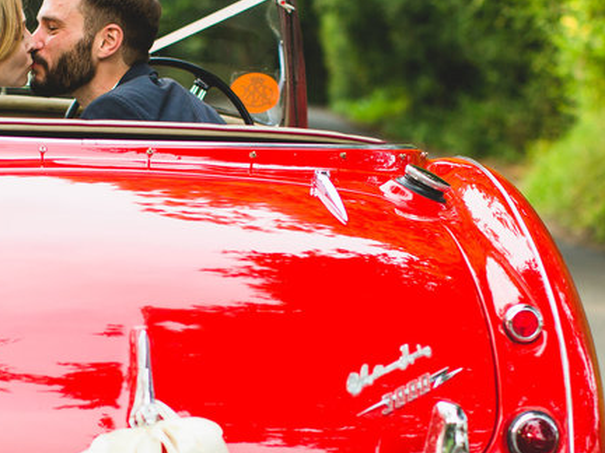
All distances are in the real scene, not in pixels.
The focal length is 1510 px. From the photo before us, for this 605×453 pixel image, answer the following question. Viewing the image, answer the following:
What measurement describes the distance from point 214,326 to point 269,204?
1.38ft

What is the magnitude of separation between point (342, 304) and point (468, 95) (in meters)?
28.4

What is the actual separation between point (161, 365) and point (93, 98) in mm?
1611

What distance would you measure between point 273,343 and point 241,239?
10.4 inches

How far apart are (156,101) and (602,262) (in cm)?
1043

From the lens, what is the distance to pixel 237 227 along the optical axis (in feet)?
9.16

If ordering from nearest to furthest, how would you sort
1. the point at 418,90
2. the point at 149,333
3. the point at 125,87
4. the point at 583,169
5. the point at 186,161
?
the point at 149,333 < the point at 186,161 < the point at 125,87 < the point at 583,169 < the point at 418,90

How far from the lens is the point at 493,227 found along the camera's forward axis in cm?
306

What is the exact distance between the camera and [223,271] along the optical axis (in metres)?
2.66

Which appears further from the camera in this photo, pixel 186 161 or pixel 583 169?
pixel 583 169

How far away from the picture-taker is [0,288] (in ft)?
8.39

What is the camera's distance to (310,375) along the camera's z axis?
2544 mm

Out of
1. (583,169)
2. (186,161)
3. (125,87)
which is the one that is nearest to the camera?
(186,161)

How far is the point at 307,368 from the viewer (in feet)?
8.37

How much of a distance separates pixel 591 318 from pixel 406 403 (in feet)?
21.9

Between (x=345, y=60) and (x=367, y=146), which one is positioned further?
(x=345, y=60)

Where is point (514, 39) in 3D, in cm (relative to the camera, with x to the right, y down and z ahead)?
(380, -335, 2753)

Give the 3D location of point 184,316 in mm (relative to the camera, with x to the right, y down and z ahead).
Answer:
(-203, 154, 2567)

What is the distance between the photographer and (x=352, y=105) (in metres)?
37.6

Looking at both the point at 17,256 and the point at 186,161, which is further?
the point at 186,161

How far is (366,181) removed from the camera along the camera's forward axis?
319cm

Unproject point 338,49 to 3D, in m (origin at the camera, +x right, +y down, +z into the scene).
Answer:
(0.86, -4.36, 37.47)

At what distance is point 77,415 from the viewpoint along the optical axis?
2.41 m
